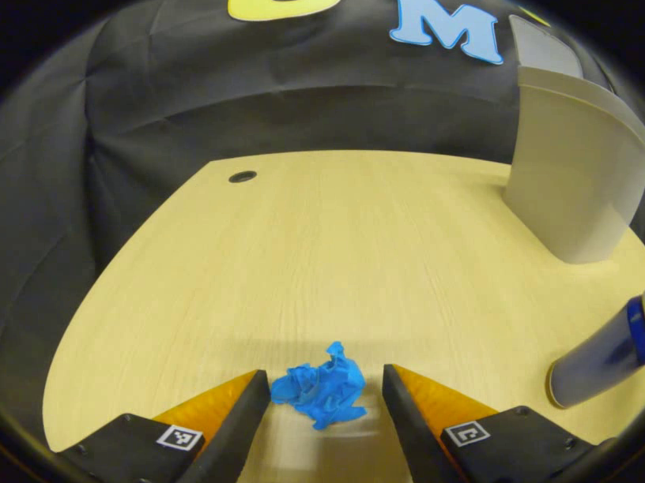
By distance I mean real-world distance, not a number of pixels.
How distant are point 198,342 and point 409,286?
195 millimetres

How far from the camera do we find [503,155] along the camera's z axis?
0.615 metres

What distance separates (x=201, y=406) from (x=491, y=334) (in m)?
0.220

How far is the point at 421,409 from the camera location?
0.086 meters

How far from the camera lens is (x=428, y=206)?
338mm

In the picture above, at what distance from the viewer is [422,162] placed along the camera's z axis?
0.492 meters

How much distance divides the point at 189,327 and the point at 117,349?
89mm

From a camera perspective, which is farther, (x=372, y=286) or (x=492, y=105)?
(x=492, y=105)

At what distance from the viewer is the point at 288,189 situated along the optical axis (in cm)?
39.6

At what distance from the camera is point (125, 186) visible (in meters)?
0.632

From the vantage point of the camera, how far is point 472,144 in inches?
23.85

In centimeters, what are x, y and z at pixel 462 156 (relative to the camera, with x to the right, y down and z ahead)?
(41.6, -29.9, 63.5)

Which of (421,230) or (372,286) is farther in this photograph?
(421,230)

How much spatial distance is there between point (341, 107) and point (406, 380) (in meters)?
0.651

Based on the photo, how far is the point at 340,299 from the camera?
21.1 cm

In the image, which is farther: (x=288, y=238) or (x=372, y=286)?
(x=288, y=238)

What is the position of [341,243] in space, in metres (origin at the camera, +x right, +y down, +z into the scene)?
(0.020, 0.002, 0.275)

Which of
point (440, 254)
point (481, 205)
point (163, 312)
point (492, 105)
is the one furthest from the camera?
point (492, 105)

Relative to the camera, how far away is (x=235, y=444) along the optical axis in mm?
70

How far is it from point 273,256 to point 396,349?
0.160 m

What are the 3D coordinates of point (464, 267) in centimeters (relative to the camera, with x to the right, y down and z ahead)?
(15.0, 2.8, 23.6)

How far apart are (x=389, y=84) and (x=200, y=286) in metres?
0.650

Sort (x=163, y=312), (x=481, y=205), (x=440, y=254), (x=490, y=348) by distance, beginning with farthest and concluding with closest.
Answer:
(x=481, y=205) → (x=440, y=254) → (x=163, y=312) → (x=490, y=348)
